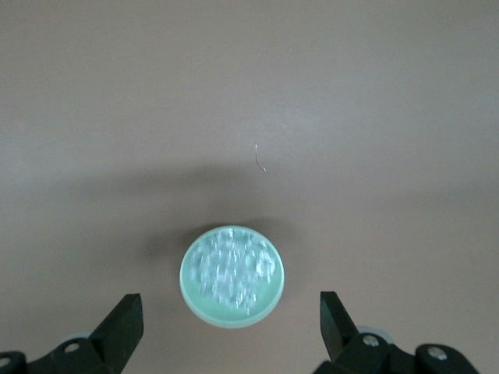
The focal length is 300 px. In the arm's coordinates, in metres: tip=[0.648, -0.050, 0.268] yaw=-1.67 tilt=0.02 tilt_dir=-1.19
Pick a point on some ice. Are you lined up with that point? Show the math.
Ice: pixel (229, 265)
Where the gripper would land: (239, 210)
Gap right in the image ~ -0.013 m
Gap up in the image ~ -0.067 m
Image right, in the arm's axes = (cos(yaw), sin(yaw)) = (cos(-1.67), sin(-1.67)) = (-0.099, -0.995)
Image up, in the arm's axes = (-sin(yaw), cos(yaw)) = (0.995, -0.099)
Move = gap right * image right + gap up * image up = -0.013 * (-0.099, -0.995) + (-0.067) * (0.995, -0.099) = (-0.065, 0.020) m
New position = tip + move = (0.648, -0.050) + (-0.065, 0.020) = (0.583, -0.030) m
Distance to move = sqrt((-0.065)**2 + 0.020**2) = 0.068 m
Lined up (within 0.02 m)? 0.068 >= 0.02, so no
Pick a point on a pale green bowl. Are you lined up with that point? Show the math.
Pale green bowl: pixel (221, 315)
Where the gripper would land: (239, 210)
Gap right in the image ~ -0.026 m
Gap up in the image ~ -0.135 m
Image right, in the arm's axes = (cos(yaw), sin(yaw)) = (cos(-1.67), sin(-1.67)) = (-0.099, -0.995)
Image up, in the arm's axes = (-sin(yaw), cos(yaw)) = (0.995, -0.099)
Move = gap right * image right + gap up * image up = -0.026 * (-0.099, -0.995) + (-0.135) * (0.995, -0.099) = (-0.132, 0.039) m
New position = tip + move = (0.648, -0.050) + (-0.132, 0.039) = (0.516, -0.011) m
Distance to move = sqrt((-0.132)**2 + 0.039**2) = 0.138 m
Lined up (within 0.02 m)? 0.138 >= 0.02, so no
